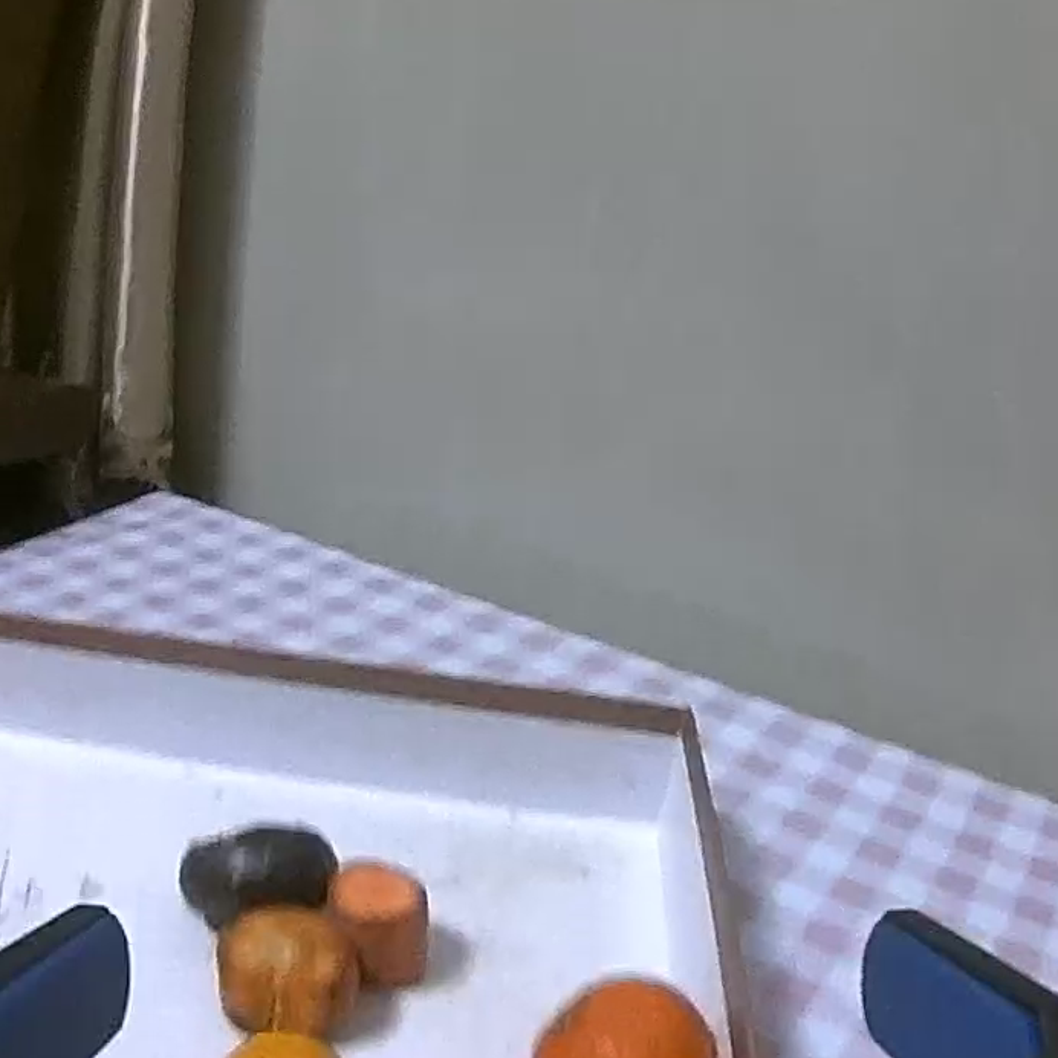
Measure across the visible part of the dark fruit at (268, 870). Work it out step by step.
Physical span ≈ 4.3 cm
Endpoints: (181, 888), (337, 857)
Span in the image = √((337 − 181)² + (888 − 857)²) = 159 px
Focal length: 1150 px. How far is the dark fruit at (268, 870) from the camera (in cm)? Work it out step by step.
Distance from the camera = focal length × physical span / span in the image = 1150 × 4.3 / 159 = 31.1 cm
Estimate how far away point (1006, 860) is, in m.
0.38
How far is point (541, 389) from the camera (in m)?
0.56
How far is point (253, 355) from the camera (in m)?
0.66
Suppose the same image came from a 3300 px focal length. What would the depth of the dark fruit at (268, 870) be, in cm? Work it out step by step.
Distance from the camera = focal length × physical span / span in the image = 3300 × 4.3 / 159 = 89.2 cm
